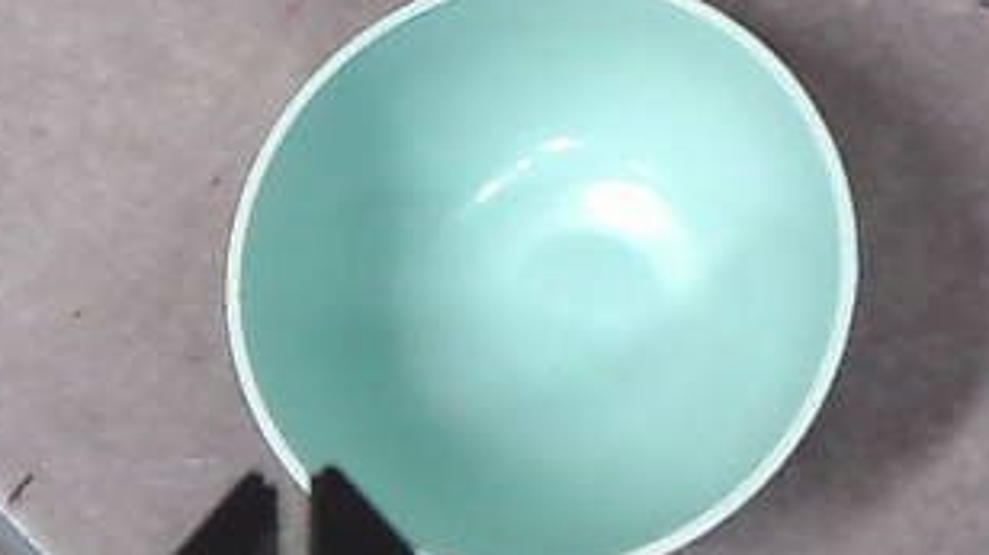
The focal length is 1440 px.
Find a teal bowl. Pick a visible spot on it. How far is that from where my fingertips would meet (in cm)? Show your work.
Where the fingertips would meet: pixel (297, 519), depth ≈ 12.3 cm
Teal bowl: pixel (547, 267), depth ≈ 32.7 cm
Ahead = object depth - fingertip depth = 32.7 - 12.3 = 20.4 cm
Right of the fingertips ≈ 5.8 cm
Down from the fingertips ≈ -0.8 cm
Distance = sqrt(ahead^2 + right^2 + down^2) = sqrt(20.4^2 + 5.8^2 + (-0.8)^2) = 21.2 cm
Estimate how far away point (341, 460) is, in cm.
29.5
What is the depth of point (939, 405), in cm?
28.9
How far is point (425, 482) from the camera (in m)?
0.30
